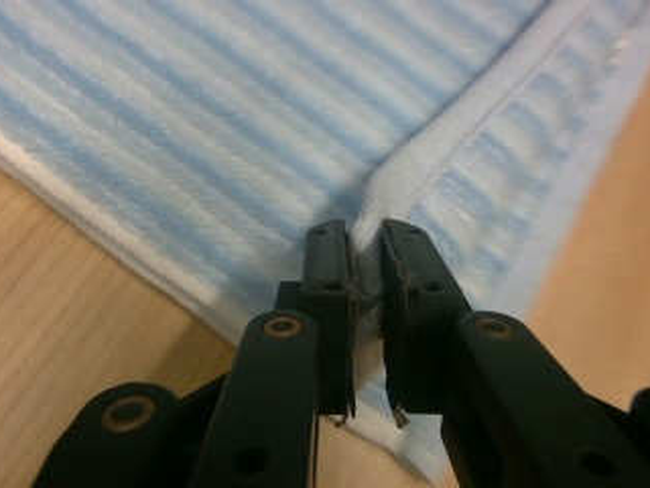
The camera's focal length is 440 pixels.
Comparing how far the point at (139,49) and the point at (155,334) are from the camera, the nearer is the point at (155,334).
Of the point at (33,308) and the point at (518,86), nearest the camera position is the point at (33,308).
The photo places the point at (19,37) at a depth of 13.9 centimetres.
Measured from the camera, the point at (193,92) is 14.5 centimetres away.
The vector from the point at (271,210) to the point at (33,308) has a length of 7.1 centimetres.
